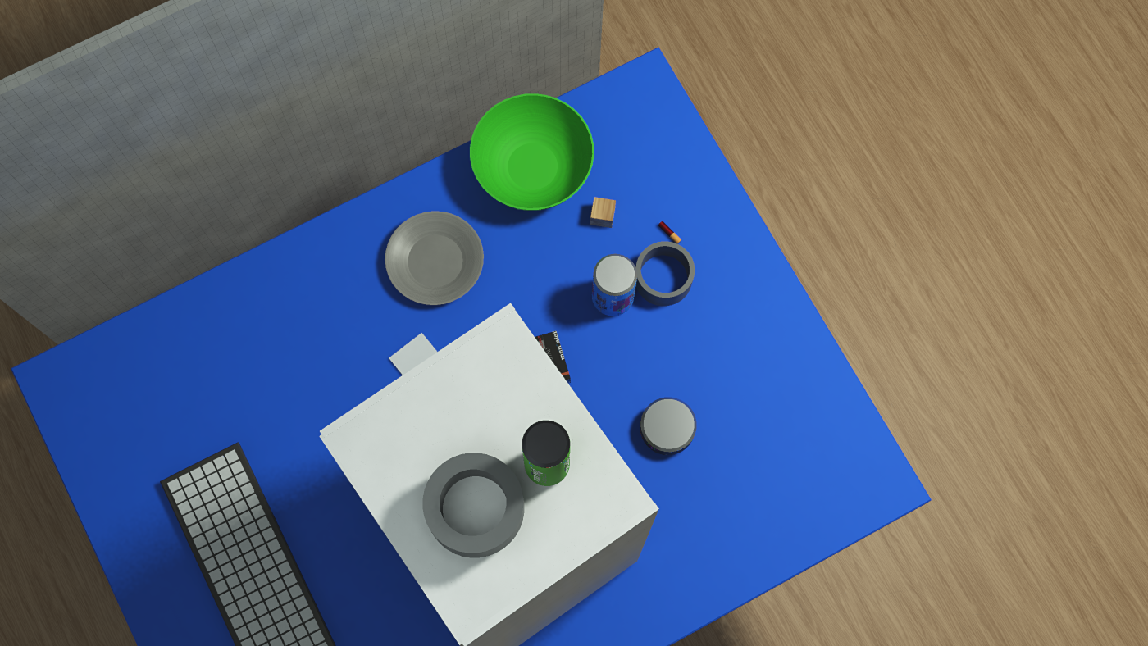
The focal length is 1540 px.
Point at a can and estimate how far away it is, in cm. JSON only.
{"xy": [667, 425], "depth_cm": 233.7}
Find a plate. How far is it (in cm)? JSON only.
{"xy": [434, 257], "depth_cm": 243.6}
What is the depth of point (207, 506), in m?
2.318
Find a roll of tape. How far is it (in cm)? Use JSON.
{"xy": [457, 473], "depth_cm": 176.1}
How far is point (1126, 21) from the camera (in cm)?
335.4
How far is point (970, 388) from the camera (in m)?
3.136
